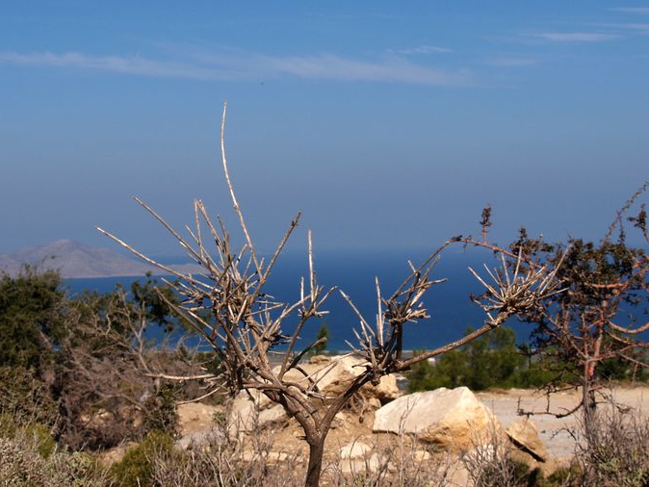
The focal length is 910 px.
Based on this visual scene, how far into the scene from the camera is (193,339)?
1997 cm

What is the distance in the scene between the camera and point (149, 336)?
19.8 metres

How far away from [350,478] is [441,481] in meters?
0.99

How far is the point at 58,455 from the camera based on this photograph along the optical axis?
1043 cm

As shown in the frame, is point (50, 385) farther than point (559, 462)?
Yes

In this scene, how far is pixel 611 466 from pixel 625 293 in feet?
6.98

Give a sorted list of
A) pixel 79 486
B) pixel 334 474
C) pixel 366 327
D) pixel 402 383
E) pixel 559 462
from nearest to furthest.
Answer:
1. pixel 366 327
2. pixel 334 474
3. pixel 79 486
4. pixel 559 462
5. pixel 402 383

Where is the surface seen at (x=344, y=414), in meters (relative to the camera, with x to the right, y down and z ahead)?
(0.31, 2.73, 14.52)

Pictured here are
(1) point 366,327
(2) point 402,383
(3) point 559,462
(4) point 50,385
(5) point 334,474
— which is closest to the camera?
(1) point 366,327

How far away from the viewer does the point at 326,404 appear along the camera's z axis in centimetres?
508

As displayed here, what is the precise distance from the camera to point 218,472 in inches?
323

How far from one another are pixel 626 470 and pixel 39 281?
13670mm

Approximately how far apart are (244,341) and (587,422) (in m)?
5.88

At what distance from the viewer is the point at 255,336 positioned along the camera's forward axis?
4.87 meters

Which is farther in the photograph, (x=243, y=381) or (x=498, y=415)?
(x=498, y=415)

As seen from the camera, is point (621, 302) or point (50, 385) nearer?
point (621, 302)

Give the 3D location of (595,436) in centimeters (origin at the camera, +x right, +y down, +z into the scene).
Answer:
(278, 198, 942)

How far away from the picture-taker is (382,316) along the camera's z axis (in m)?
4.61

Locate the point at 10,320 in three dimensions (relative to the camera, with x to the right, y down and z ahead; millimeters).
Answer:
(-6510, 1587, 18660)

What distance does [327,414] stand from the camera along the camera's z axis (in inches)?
190

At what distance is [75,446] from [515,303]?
12.4m

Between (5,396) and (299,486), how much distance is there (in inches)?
364

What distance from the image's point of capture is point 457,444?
13.2 metres
